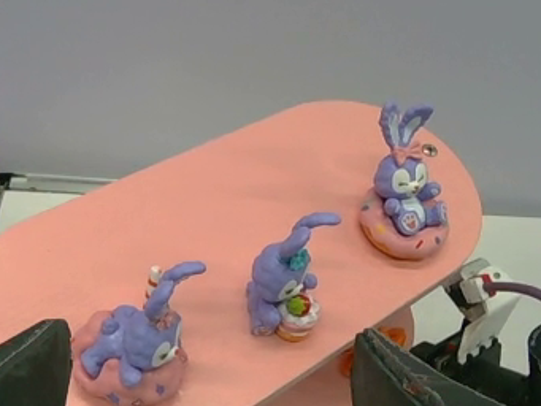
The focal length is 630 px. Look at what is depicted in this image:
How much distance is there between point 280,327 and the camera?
362mm

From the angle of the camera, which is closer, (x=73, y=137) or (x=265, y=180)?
(x=265, y=180)

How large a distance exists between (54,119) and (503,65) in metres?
0.591

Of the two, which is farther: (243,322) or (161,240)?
(161,240)

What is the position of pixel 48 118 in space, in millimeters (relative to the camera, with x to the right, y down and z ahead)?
(-304, -115, 849)

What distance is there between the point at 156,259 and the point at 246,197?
0.269 feet

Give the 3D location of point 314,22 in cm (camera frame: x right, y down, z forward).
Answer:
(5.1, -21.1, 76.9)

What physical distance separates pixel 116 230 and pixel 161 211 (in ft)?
0.108

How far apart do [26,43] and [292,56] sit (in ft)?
1.076

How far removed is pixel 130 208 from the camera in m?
0.408

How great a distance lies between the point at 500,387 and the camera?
486mm

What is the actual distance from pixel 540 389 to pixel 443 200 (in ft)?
0.485

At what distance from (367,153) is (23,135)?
22.48 inches

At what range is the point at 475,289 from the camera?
48.4cm

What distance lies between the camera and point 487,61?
2.680ft

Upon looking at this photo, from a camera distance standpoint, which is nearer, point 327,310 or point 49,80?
point 327,310

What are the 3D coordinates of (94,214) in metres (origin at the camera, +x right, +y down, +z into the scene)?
(-0.114, 0.008, 0.399)

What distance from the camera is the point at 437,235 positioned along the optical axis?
0.421 metres

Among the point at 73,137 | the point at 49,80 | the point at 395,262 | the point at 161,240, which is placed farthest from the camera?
the point at 73,137

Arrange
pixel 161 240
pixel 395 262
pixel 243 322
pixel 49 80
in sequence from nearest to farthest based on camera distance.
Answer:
pixel 243 322, pixel 161 240, pixel 395 262, pixel 49 80

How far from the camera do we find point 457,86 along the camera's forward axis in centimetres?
84.2

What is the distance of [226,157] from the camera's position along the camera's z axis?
0.454m

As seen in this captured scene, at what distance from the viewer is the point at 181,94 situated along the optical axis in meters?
0.831
